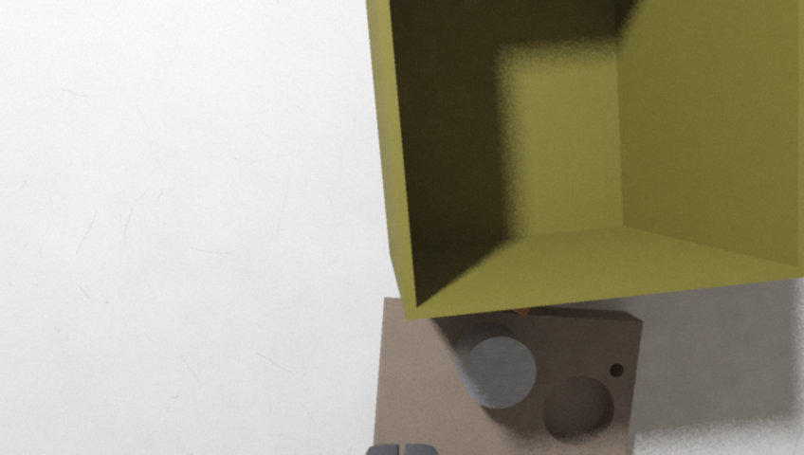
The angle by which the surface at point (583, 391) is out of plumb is 90 degrees.
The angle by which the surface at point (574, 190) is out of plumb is 90 degrees.
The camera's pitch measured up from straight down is 8 degrees.
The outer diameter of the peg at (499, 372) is 4.6 cm.
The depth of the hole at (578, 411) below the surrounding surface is 1.3 cm.
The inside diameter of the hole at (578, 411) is 5.0 cm.
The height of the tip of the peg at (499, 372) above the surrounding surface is 2.9 cm.
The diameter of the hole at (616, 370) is 1.0 cm.
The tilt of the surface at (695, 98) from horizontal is 90 degrees.
